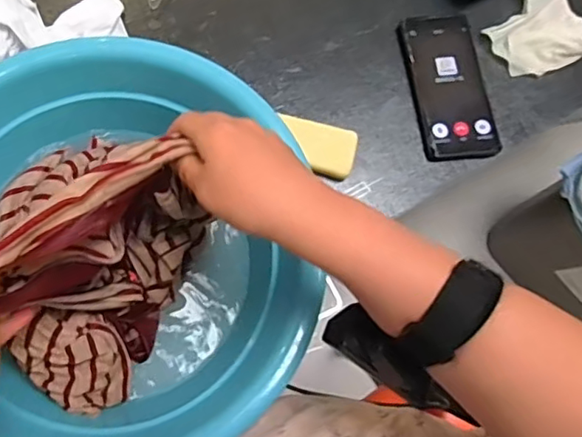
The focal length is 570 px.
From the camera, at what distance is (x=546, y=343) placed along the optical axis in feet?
1.051

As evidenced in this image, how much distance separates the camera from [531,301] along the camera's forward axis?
0.333 m

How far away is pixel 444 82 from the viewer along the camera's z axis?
0.655 m

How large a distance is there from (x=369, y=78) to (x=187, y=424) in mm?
409

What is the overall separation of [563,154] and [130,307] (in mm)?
974

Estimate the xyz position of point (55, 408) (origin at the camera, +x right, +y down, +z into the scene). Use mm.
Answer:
(-194, 155, 449)

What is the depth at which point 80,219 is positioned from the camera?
0.363 metres

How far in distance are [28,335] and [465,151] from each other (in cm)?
47.1

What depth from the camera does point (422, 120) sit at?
2.113 feet

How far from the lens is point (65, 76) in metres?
0.463

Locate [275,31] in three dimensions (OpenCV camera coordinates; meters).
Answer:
(-0.020, -0.211, 0.640)

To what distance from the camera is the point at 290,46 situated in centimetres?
63.3

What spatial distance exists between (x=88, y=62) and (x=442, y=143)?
0.373 meters

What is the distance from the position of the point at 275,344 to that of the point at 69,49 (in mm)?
296

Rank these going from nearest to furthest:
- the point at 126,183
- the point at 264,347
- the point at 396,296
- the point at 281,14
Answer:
the point at 396,296, the point at 126,183, the point at 264,347, the point at 281,14

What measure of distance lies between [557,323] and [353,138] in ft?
1.043

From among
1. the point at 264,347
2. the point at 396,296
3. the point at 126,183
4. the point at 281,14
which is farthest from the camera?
the point at 281,14

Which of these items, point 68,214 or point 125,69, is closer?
point 68,214

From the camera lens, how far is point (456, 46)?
65.9 cm

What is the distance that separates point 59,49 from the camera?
1.481 feet

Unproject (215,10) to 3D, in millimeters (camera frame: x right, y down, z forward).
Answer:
(-88, -236, 632)

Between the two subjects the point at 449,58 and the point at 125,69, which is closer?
the point at 125,69

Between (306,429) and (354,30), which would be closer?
(306,429)
